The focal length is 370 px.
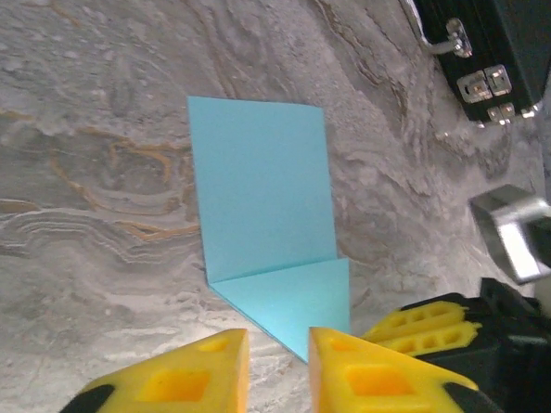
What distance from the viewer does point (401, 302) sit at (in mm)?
299

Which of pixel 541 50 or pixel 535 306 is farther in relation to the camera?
pixel 541 50

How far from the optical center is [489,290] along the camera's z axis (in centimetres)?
21.9

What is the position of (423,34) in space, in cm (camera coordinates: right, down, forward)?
(13.7, -15.9, 33.9)

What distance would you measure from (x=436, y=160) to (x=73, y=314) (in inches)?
12.86

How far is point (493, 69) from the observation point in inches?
12.92

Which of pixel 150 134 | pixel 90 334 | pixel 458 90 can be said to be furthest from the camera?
pixel 458 90

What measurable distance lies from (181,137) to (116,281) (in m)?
0.076

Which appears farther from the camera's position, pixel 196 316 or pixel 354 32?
pixel 354 32

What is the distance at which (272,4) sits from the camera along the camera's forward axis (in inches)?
9.09

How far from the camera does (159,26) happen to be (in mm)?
182

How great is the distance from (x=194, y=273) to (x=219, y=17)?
0.142 m

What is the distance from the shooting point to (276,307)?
0.711 feet

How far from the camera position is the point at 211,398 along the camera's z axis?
0.060 m

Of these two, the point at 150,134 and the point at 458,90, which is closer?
the point at 150,134

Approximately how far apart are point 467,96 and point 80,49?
1.117 ft

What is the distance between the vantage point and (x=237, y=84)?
0.210 meters

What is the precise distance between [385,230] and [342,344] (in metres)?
0.224

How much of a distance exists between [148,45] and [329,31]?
0.142 m

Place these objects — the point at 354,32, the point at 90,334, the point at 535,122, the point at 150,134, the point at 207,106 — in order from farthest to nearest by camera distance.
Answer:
the point at 535,122
the point at 354,32
the point at 207,106
the point at 150,134
the point at 90,334

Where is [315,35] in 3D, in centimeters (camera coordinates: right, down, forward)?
(2.8, -11.9, 25.5)

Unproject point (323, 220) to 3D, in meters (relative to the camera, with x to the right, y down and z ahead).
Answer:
(0.032, 0.009, 0.247)

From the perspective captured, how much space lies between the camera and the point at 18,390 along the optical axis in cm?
13.5
